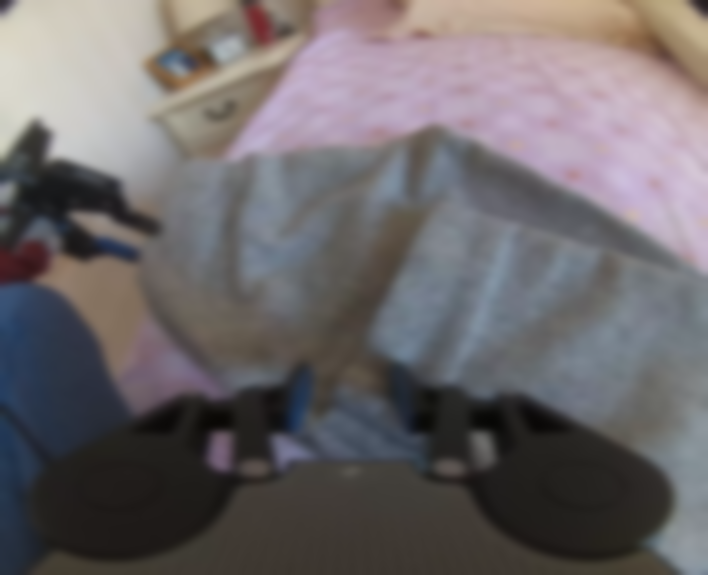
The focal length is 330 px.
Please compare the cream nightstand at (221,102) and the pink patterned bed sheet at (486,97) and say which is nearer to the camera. the pink patterned bed sheet
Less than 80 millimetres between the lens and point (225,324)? no
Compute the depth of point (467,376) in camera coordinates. 125 millimetres
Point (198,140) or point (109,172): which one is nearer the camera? point (109,172)
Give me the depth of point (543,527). 36 millimetres
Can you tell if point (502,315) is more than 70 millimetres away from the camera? yes
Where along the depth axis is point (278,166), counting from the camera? 262 millimetres
